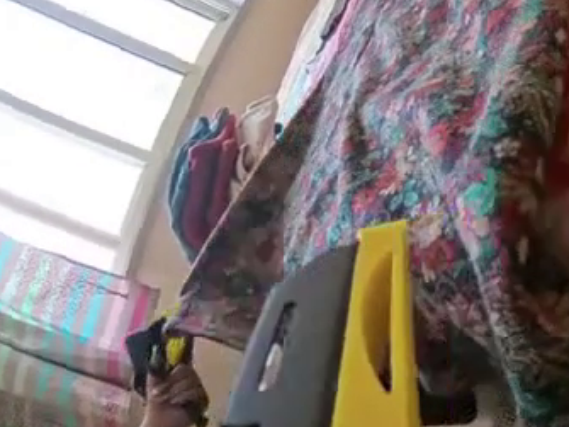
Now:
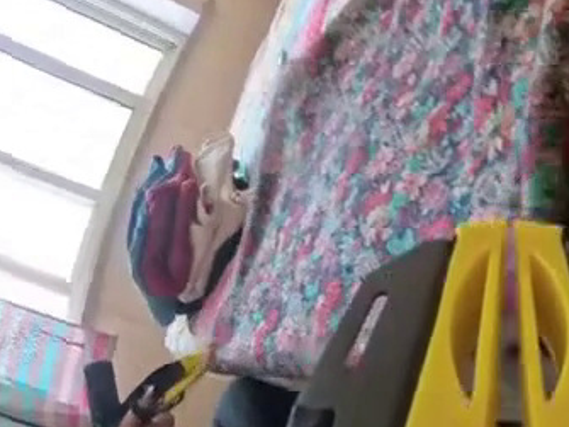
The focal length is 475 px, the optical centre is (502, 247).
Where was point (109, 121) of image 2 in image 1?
[161, 86]
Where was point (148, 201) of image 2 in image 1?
[190, 159]
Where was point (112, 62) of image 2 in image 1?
[166, 30]
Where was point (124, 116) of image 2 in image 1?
[176, 82]
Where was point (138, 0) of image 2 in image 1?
out of view
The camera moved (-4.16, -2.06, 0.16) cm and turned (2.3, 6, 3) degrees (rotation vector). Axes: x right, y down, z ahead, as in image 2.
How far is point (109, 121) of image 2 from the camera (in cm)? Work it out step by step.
In image 1: (161, 86)
Lens distortion: too large to triangulate
Depth by eye ≈ 159.4 cm
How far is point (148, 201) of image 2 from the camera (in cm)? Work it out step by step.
In image 1: (190, 159)
Lens distortion: too large to triangulate
Depth by eye ≈ 76.0 cm
